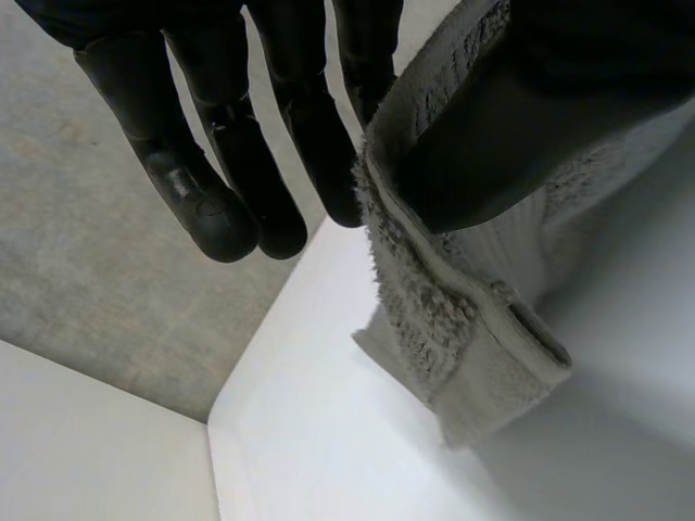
From where this photo was taken, how far away is the white table at pixel [327, 445]? Write numbers in words. Answer: Forty-one centimetres
In this picture, how far from the camera is the rough grey wall at pixel [76, 262]? Write numbers in words. Answer: Sixty-five centimetres
How far is the spot at [209, 334] from where the picture was taken? Write numbers in words. Answer: Seventy-four centimetres
What depth does the camera see the spot at [341, 458] at? Write numbers in words. Answer: Thirty-eight centimetres
Does the spot at [332, 470] appear closer to the camera than the spot at [65, 250] in this picture? Answer: Yes
What distance separates the spot at [65, 250] from the spot at [242, 268]? Write numbers in words. Answer: Twenty-seven centimetres
Distance of the spot at [218, 427] from the lens? Write numbers in words. Answer: Sixty-six centimetres
Tell me: the spot at [253, 492] or the spot at [242, 268], which is nearer the camera? Answer: The spot at [253, 492]
